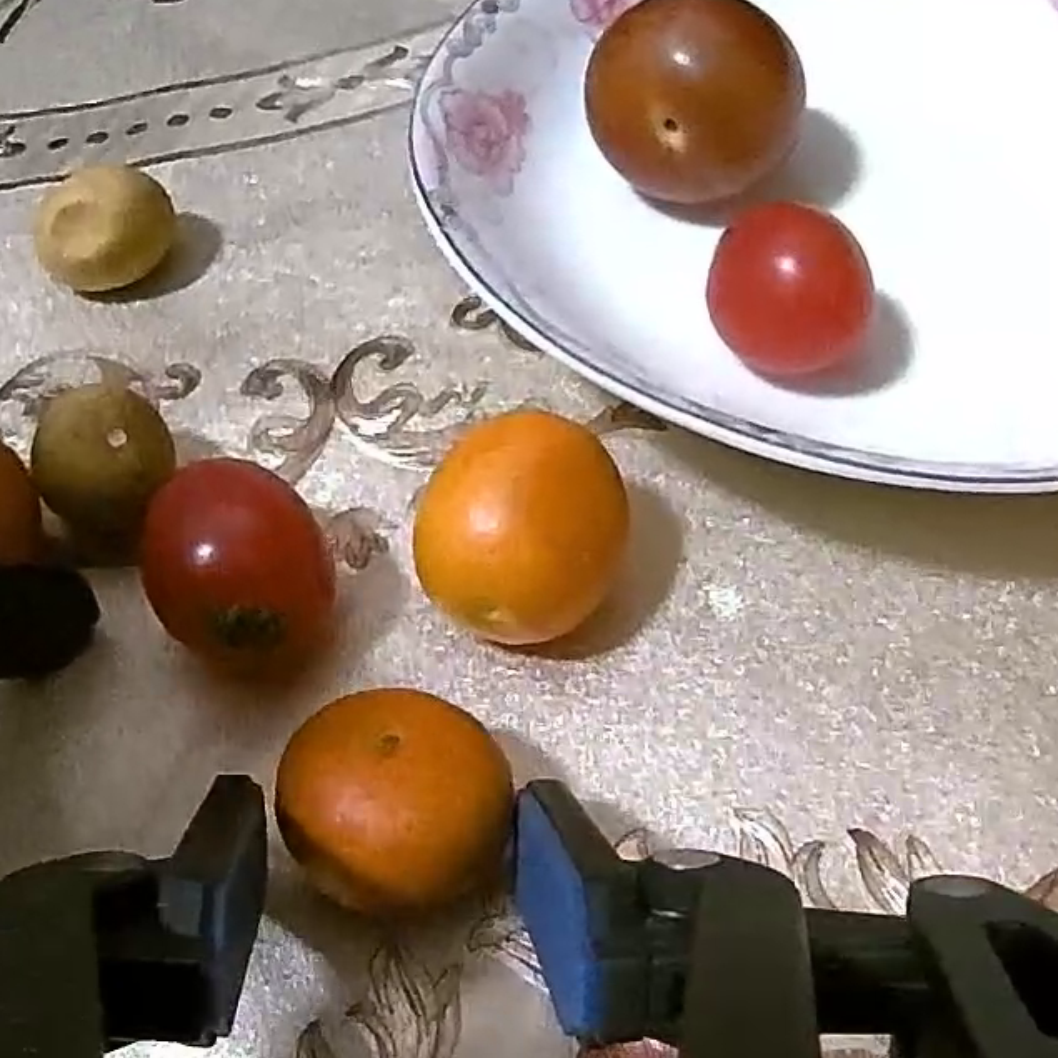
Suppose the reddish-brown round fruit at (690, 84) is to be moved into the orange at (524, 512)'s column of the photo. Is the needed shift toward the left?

yes

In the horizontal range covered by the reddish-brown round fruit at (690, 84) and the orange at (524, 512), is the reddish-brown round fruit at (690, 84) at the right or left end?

right

